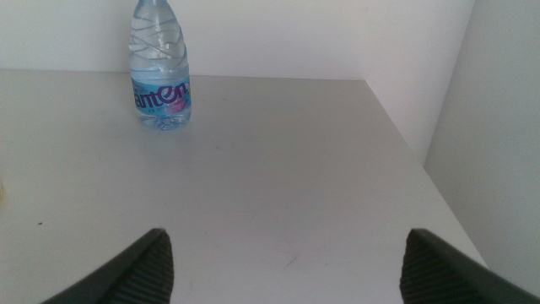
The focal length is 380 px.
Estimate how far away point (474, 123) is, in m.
0.604
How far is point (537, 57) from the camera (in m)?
0.470
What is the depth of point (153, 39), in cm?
42.0
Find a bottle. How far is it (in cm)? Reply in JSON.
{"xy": [158, 51], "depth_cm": 42.6}
